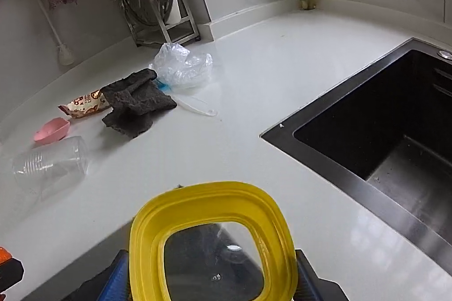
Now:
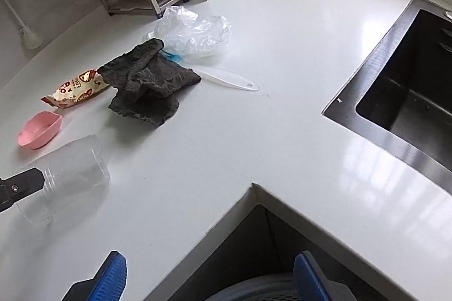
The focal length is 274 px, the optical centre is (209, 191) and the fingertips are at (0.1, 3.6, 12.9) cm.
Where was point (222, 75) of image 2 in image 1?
[193, 102]
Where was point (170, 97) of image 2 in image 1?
[145, 116]
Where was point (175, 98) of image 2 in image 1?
[150, 118]
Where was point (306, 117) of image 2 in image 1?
[245, 138]
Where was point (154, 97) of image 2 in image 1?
[133, 115]
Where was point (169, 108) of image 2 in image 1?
[143, 125]
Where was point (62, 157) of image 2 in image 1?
[53, 148]
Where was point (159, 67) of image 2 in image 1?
[146, 92]
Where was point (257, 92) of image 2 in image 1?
[213, 117]
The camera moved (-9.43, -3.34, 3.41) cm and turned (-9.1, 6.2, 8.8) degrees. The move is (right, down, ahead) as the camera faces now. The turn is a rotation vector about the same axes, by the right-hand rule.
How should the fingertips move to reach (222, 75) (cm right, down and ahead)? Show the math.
Match in image 1: (193, 102)
Lens distortion: small
Corrected for the turn = (193, 102) rotated by (9.1, -6.2, -8.8) degrees = (143, 55)
Disparity in x = 143 - 222 = -79 px
Pixels from centre = 143 - 209 = -66 px
Depth = (focal length * move right - pixels from centre * move ahead) / disparity = (274 * (-9.43) - (-66) * 3.41) / (-79) = (-2583.82 - (-225.06)) / (-79) = -2358.76 / (-79) = 29.9 cm
Right of the camera: about 1.5 cm
Down from the camera: about -13.6 cm
From the fingertips = (right, down, depth) - fingertips = (1.5, -13.6, 29.9) - (0.1, 3.6, 12.9) = (1.4, -17.2, 17.0) cm
If I closed now, would that point be between the fingertips? no
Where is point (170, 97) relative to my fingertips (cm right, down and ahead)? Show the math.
Match in image 1: (145, 116)
Lens distortion: small
Corrected for the turn = (145, 116) rotated by (9.1, -6.2, -8.8) degrees = (93, 78)
Disparity in x = 93 - 170 = -77 px
Pixels from centre = 93 - 209 = -116 px
Depth = (focal length * move right - pixels from centre * move ahead) / disparity = (274 * (-9.43) - (-116) * 3.41) / (-77) = (-2583.82 - (-395.56)) / (-77) = -2188.26 / (-77) = 28.4 cm
Right of the camera: about -4.2 cm
Down from the camera: about -10.3 cm
From the fingertips = (right, down, depth) - fingertips = (-4.2, -10.3, 28.4) - (0.1, 3.6, 12.9) = (-4.3, -13.9, 15.5) cm
If I closed now, would that point be between the fingertips? no
